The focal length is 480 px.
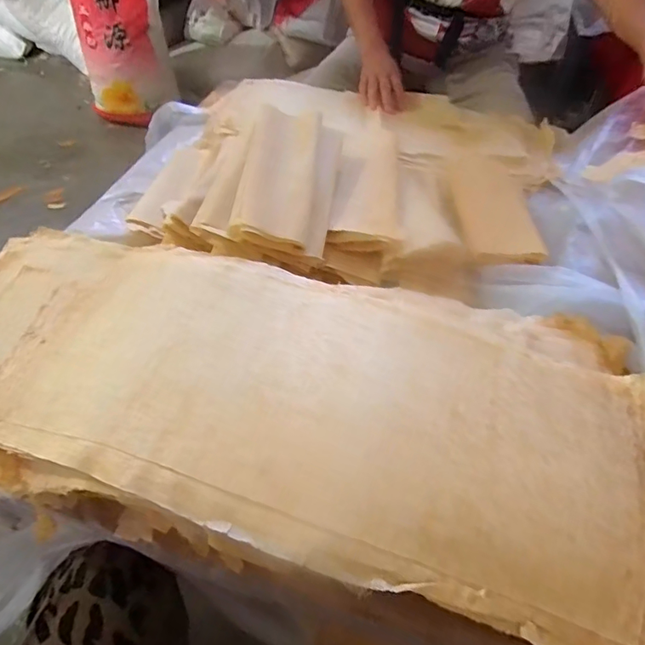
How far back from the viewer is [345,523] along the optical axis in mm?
395

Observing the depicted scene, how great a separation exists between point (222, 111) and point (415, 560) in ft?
3.00

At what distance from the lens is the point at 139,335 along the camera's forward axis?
50.0cm

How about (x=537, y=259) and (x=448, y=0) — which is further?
(x=448, y=0)

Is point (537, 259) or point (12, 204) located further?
point (12, 204)

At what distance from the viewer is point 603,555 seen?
1.374ft

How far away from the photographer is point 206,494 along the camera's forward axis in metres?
0.40

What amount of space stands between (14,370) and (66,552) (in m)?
0.21

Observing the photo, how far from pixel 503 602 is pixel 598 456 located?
0.17 m

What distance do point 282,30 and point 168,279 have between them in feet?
6.16

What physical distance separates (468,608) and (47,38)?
8.854 ft

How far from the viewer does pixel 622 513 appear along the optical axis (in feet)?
1.44

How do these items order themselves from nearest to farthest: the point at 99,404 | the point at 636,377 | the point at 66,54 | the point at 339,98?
1. the point at 99,404
2. the point at 636,377
3. the point at 339,98
4. the point at 66,54

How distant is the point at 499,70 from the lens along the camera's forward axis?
1.18 meters

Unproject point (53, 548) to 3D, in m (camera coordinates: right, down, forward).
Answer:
(-0.299, 0.251, 0.535)

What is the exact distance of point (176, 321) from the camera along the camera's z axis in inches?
20.00

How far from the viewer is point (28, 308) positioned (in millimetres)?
586

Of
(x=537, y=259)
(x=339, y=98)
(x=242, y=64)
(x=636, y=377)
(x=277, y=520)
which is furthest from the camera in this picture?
(x=242, y=64)

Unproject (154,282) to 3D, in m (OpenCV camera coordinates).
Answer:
(-0.196, -0.046, 0.562)

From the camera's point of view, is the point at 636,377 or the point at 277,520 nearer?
the point at 277,520

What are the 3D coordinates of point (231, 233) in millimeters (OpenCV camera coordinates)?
(-117, -114, 616)

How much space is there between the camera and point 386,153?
0.79 meters

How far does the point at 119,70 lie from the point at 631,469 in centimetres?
203.1
